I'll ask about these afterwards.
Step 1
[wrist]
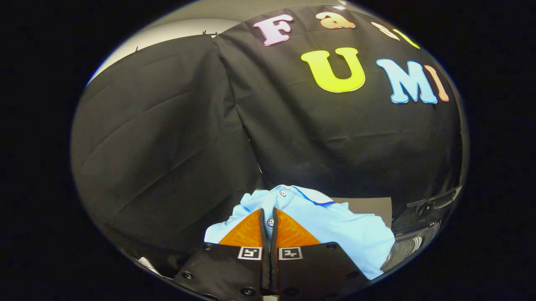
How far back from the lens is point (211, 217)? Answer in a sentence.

Relative to the camera, point (211, 217) sits at a depth of 0.654 meters.

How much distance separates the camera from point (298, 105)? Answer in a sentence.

Seen from the camera, point (298, 105) lies at a depth of 0.696 meters.

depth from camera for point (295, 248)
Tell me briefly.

Looking through the camera, point (295, 248) is about 0.065 meters away.

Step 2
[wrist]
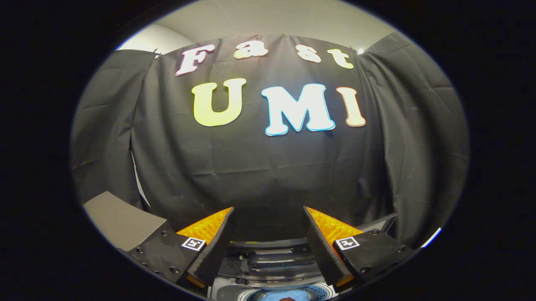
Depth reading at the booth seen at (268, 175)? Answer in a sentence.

The camera is separated from the booth seen at (268, 175) by 0.678 meters.

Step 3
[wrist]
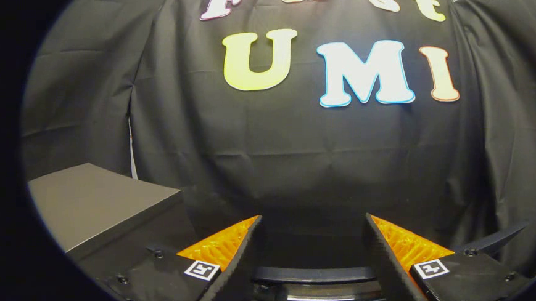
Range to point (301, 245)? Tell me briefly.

Point (301, 245) sits 0.751 meters from the camera.

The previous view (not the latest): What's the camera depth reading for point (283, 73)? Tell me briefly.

Measured from the camera, point (283, 73) is 0.640 meters away.

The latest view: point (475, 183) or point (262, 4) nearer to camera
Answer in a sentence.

Point (475, 183) and point (262, 4) differ in depth, and the closer of them is point (475, 183).

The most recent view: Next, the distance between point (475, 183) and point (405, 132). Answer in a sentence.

Measured in 3D, the distance from point (475, 183) to point (405, 132) is 0.436 meters.

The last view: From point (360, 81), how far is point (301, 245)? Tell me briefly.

The Euclidean distance from point (360, 81) to point (301, 245) measures 0.783 meters.

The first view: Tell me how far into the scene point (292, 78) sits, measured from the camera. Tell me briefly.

The photo places point (292, 78) at a depth of 0.628 meters.

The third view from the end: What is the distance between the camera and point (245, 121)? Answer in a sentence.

Relative to the camera, point (245, 121) sits at a depth of 0.779 meters.

